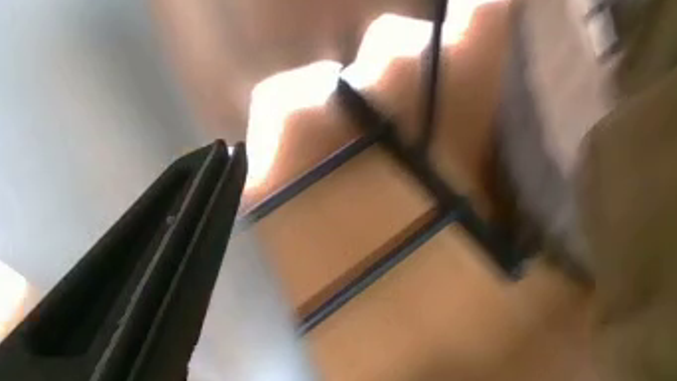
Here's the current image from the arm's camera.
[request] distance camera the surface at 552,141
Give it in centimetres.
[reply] about 59.4 centimetres
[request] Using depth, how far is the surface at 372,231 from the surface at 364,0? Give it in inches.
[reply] about 12.0 inches
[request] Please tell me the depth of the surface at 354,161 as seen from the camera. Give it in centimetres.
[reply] about 94.1 centimetres
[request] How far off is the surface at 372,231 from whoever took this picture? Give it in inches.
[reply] about 35.4 inches
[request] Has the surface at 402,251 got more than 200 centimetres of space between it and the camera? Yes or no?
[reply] no
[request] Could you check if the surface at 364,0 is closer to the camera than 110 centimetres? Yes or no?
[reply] yes
